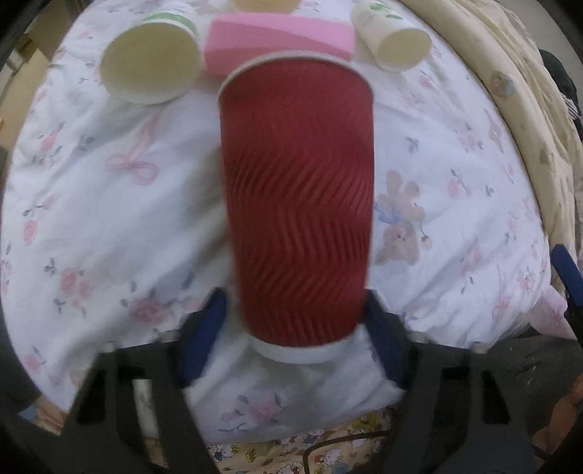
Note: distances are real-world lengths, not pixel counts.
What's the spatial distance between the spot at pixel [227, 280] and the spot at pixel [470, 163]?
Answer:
Looks like 270 millimetres.
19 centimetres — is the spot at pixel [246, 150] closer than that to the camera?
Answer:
Yep.
